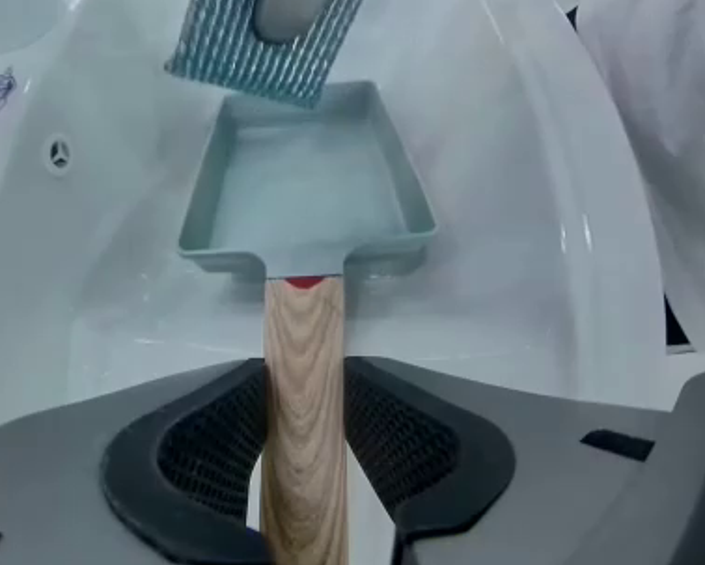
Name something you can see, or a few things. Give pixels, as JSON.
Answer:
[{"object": "pan", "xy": [303, 187]}]

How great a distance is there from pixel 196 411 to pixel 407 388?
6.3 cm

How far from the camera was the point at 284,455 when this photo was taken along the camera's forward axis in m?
0.11

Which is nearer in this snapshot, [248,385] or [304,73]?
[248,385]

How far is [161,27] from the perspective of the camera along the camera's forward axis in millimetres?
157

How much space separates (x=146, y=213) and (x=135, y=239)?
0.03 metres

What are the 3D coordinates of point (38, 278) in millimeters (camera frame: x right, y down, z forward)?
(-168, 8, 98)

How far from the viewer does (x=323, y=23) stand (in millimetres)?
101

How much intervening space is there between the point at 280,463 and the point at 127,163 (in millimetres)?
229

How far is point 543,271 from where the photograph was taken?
0.17 m

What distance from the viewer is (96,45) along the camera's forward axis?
3.82 inches

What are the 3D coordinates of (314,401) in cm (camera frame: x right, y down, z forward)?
(-1.5, 5.2, 12.1)

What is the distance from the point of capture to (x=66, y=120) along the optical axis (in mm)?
96

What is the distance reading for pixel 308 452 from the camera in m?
0.12

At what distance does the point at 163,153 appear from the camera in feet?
0.67

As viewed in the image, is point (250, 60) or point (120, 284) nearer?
point (250, 60)
